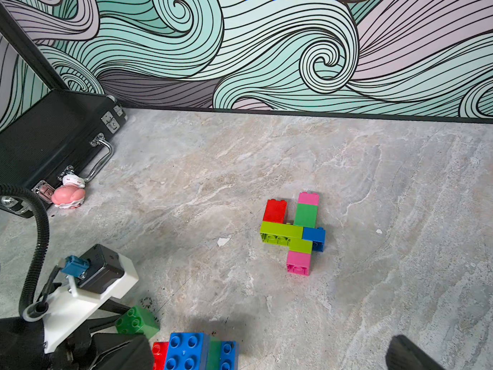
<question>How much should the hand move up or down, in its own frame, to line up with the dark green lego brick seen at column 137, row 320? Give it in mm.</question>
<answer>down: 176 millimetres</answer>
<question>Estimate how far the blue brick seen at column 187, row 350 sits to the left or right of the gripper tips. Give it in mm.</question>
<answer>left: 69 millimetres</answer>
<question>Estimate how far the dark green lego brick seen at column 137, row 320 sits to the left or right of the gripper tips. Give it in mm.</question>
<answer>left: 170 millimetres</answer>
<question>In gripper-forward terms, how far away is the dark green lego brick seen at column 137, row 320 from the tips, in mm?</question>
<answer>163 millimetres</answer>
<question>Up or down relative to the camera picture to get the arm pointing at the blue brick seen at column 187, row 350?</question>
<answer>down</answer>
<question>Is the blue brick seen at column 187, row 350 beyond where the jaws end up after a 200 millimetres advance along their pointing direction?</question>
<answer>no</answer>
